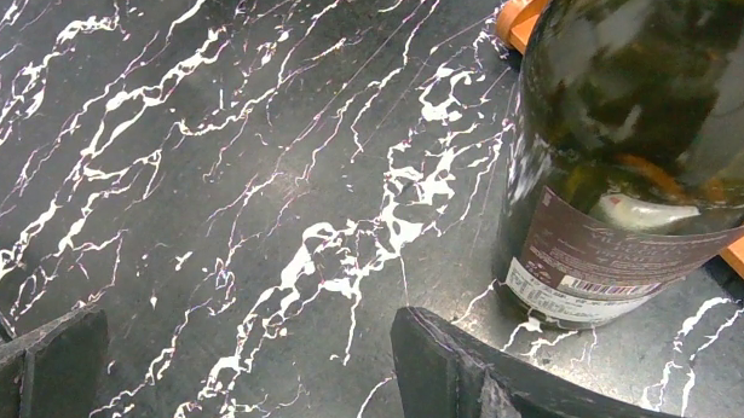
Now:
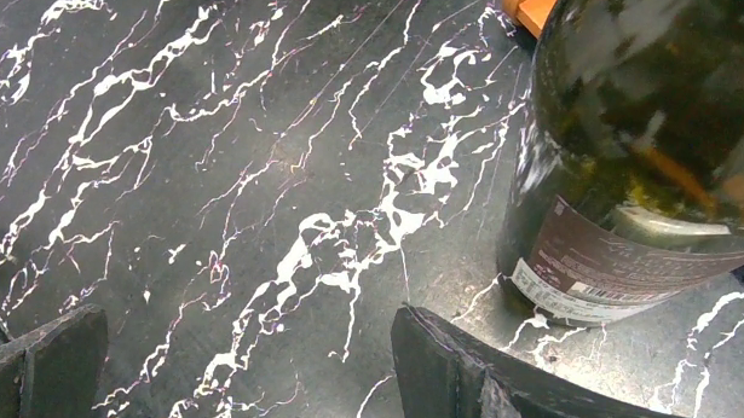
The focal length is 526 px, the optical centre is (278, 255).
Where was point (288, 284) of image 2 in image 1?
[291, 290]
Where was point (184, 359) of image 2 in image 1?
[189, 362]
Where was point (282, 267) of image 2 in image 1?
[286, 274]
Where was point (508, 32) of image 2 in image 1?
[501, 54]
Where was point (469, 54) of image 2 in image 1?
[465, 75]
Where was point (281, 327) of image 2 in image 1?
[284, 332]
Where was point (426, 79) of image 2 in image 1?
[424, 97]
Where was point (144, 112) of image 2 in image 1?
[154, 127]
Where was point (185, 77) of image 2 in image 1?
[194, 94]
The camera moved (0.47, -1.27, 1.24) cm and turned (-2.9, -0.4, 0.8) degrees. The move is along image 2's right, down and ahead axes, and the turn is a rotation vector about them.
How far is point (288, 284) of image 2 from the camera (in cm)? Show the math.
Match in image 1: (291, 290)
Lens distortion: small
Without the rotation = (291, 290) rotated by (2.9, 0.4, -0.8) degrees = (295, 263)
Shift in y = 263 - 284 = -21 px
Pixels from centre = 263 - 255 = 8 px
Depth = (focal length · move down - pixels from centre · move ahead) / shift = (526 · (-1.27) - 8 · 1.24) / (-21) = (-668.02 - 9.92) / (-21) = -677.94 / (-21) = 32.3 cm
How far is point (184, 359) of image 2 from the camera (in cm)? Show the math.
Match in image 1: (189, 362)
Lens distortion: small
Without the rotation = (189, 362) rotated by (2.9, 0.4, -0.8) degrees = (195, 336)
Shift in y = 336 - 359 = -23 px
Pixels from centre = 336 - 255 = 81 px
Depth = (focal length · move down - pixels from centre · move ahead) / shift = (526 · (-1.27) - 81 · 1.24) / (-23) = (-668.02 - 100.44) / (-23) = -768.46 / (-23) = 33.4 cm
